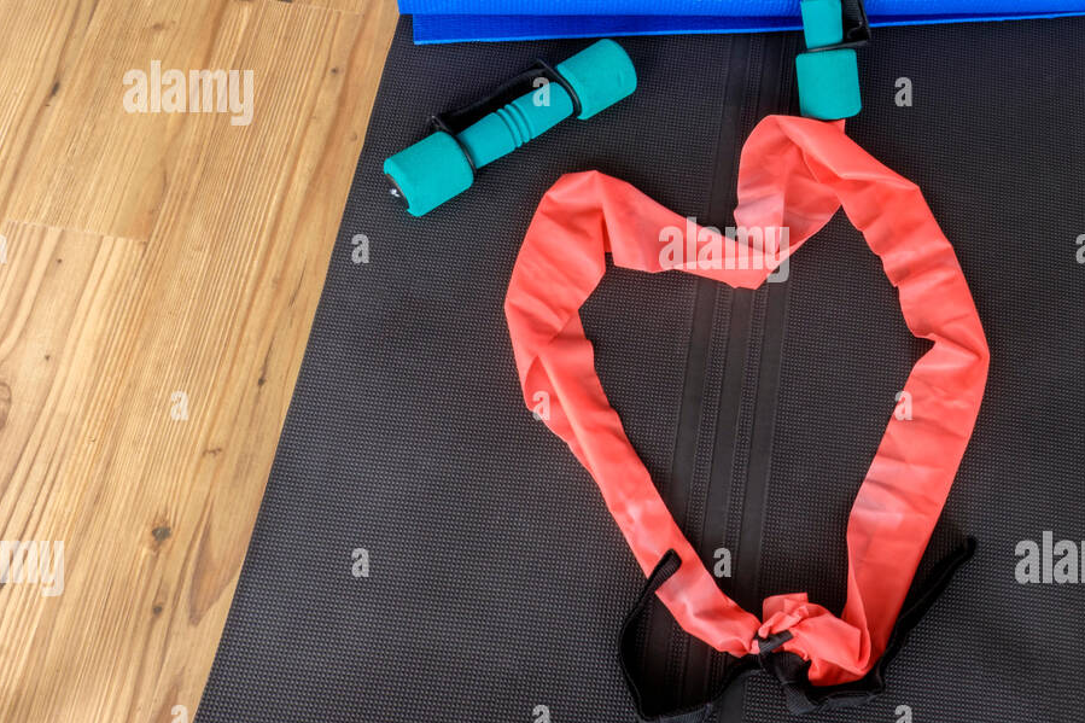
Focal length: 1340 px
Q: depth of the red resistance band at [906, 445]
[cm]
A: 98.5 centimeters
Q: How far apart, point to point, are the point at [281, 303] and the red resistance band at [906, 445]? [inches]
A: 18.9 inches
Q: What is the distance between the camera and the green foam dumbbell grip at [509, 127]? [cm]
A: 103.2 centimeters
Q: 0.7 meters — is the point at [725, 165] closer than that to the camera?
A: No
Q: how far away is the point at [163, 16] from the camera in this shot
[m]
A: 1.088 meters
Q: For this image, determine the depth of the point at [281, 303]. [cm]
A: 101.1 centimeters
